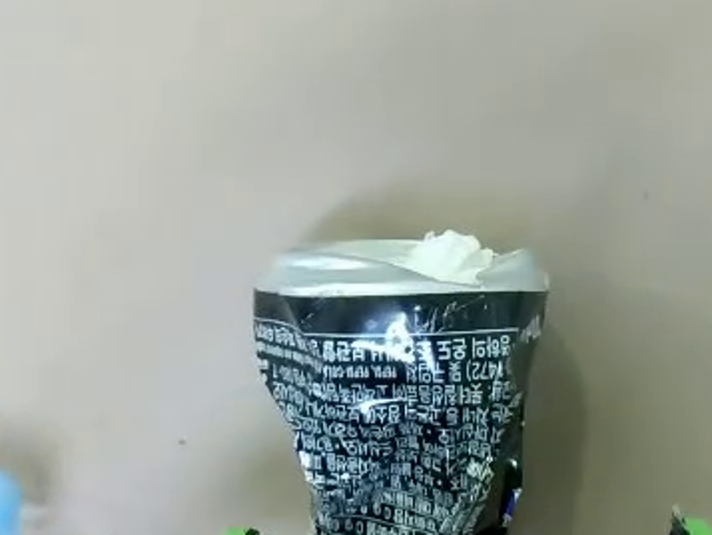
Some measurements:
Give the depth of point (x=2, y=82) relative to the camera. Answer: ~18.1 centimeters.
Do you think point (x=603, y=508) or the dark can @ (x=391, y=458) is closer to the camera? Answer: The dark can @ (x=391, y=458).
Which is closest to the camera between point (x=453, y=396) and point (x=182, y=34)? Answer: Point (x=453, y=396).
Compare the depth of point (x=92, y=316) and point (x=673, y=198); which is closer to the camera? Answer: Point (x=673, y=198).
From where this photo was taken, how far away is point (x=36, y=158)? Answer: ~18.1 centimeters.
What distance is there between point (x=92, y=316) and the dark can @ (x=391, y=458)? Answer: ~9.7 centimeters.
